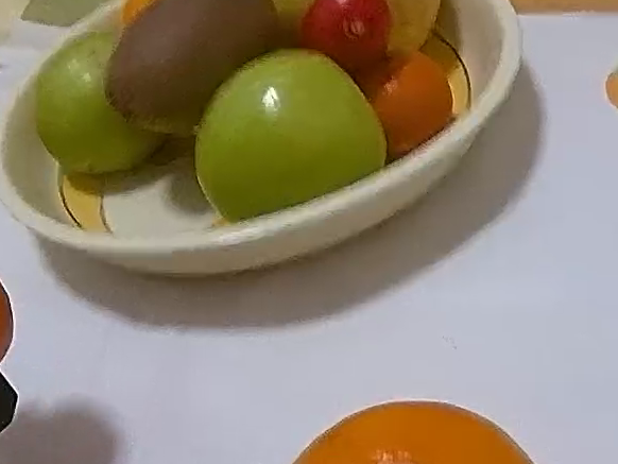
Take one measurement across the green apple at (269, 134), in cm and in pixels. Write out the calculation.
Real span ≈ 5.5 cm
Edge pixels: (195, 164), (365, 96)
Span in pixels = √((365 - 195)² + (164 - 96)²) = 183 px
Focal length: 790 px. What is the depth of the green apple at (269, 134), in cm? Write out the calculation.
Depth = focal length · real span / span in pixels = 790 · 5.5 / 183 = 23.7 cm
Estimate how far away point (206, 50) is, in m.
0.230
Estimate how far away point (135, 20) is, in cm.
24.0
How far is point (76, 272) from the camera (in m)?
0.258
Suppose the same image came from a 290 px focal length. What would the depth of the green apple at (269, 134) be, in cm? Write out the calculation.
Depth = focal length · real span / span in pixels = 290 · 5.5 / 183 = 8.7 cm
